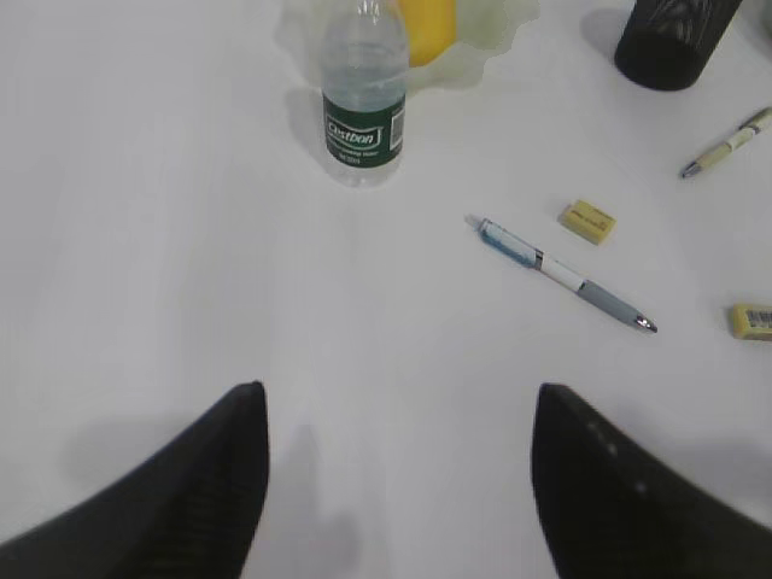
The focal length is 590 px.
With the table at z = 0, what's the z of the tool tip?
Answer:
8.8 inches
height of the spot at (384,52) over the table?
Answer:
4.4 inches
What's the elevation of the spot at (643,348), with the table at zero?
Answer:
0.0 inches
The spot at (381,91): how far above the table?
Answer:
3.5 inches
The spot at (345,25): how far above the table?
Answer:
4.9 inches
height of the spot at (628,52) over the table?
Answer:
0.7 inches
